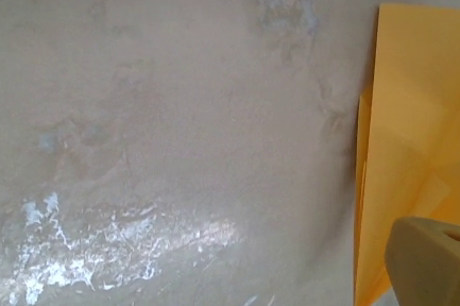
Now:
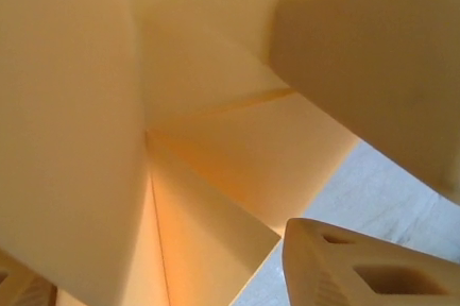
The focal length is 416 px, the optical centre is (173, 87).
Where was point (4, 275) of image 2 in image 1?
on the gripper
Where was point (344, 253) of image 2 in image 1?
on the gripper
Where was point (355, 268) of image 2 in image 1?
on the gripper
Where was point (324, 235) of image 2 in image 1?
on the gripper
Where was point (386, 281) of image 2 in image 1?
on the gripper
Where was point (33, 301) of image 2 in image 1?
on the gripper
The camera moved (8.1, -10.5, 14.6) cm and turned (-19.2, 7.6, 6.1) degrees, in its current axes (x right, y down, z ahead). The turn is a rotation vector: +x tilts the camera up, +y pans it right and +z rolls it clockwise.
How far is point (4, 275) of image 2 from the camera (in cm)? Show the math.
Same point in image 1: it moves with the camera, so can't triangulate
Depth by eye ≈ 7.1 cm
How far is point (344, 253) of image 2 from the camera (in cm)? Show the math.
Same point in image 1: it moves with the camera, so can't triangulate
Depth by eye ≈ 7.3 cm
